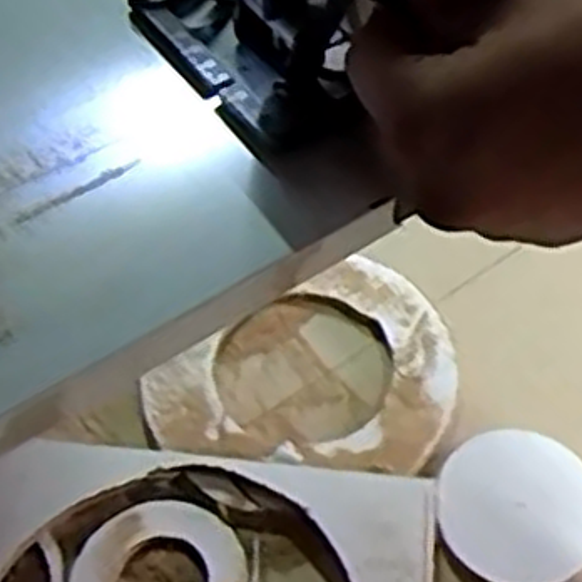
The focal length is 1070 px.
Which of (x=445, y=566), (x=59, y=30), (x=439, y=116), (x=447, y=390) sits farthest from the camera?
(x=447, y=390)

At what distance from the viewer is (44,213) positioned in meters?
0.345

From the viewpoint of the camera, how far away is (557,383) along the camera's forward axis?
1.148 m

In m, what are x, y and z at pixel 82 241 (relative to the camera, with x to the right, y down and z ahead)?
(-0.065, -0.016, 0.341)

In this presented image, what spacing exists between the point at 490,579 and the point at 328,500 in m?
0.172

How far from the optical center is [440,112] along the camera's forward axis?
0.291 metres

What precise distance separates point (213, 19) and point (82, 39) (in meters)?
0.049

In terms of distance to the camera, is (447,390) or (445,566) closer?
(445,566)

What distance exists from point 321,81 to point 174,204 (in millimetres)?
69

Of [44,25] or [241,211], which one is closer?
[241,211]

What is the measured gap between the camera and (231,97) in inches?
14.52

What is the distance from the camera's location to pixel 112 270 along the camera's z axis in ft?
1.098

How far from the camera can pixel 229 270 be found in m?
0.332

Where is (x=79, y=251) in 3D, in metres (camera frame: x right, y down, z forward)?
(-0.065, -0.013, 0.338)

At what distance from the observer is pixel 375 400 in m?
1.154

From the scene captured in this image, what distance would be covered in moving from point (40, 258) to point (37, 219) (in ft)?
0.046

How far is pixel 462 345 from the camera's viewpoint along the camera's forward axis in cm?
119.0

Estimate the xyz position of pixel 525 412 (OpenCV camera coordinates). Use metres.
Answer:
(0.250, 0.127, 1.142)

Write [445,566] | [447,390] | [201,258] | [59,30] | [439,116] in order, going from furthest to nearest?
[447,390]
[445,566]
[59,30]
[201,258]
[439,116]

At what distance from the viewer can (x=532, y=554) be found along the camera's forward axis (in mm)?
1054

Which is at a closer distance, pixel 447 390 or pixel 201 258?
pixel 201 258

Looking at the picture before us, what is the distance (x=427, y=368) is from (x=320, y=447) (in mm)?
152

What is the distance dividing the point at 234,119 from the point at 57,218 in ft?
0.233
